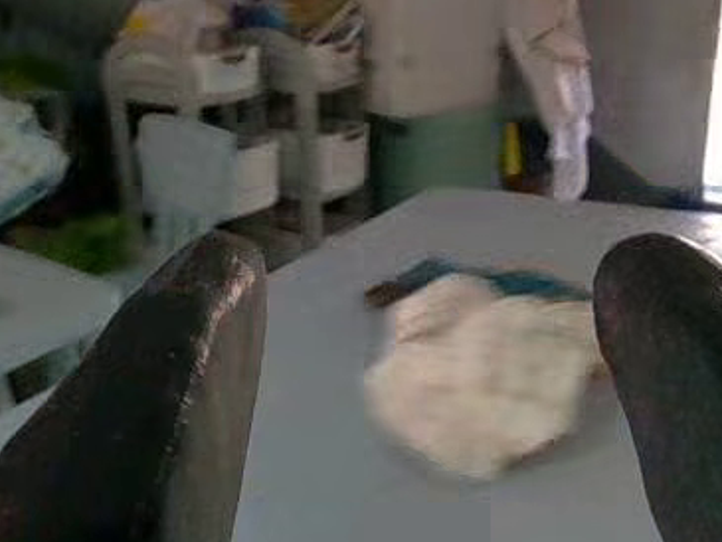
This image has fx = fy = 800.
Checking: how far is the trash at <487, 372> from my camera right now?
About 34.8cm from the camera.
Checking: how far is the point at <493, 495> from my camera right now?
About 33.4cm from the camera.
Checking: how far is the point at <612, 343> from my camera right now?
About 10.0cm from the camera.
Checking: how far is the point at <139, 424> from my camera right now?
About 6.3cm from the camera.
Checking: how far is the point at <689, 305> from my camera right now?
About 8.0cm from the camera.
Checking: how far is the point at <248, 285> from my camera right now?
About 9.1cm from the camera.
